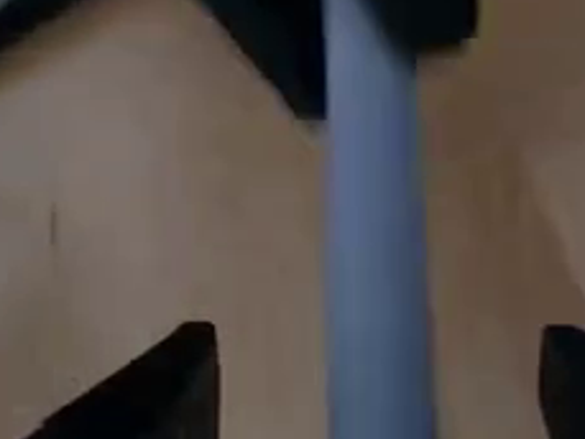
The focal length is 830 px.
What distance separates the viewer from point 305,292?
0.26 m

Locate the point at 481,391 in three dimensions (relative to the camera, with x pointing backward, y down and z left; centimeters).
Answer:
(-21.9, 4.6, -5.0)

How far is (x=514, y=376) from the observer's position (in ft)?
0.71

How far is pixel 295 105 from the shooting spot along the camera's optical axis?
0.11m

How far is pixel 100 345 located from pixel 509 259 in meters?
0.15

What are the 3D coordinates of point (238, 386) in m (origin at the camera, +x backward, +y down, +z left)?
(-0.258, 0.052, 0.017)

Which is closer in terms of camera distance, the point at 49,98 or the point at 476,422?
the point at 476,422

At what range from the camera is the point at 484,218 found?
9.45 inches

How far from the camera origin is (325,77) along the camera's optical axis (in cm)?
10.8

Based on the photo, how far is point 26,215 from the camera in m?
0.34

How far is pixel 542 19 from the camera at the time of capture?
0.850 feet

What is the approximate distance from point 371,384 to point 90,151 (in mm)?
275

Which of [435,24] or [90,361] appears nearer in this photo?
[435,24]

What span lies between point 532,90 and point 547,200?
0.04 metres

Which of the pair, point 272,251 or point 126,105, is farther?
point 126,105

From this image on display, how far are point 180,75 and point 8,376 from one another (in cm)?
13.4

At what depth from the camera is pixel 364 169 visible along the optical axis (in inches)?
3.68
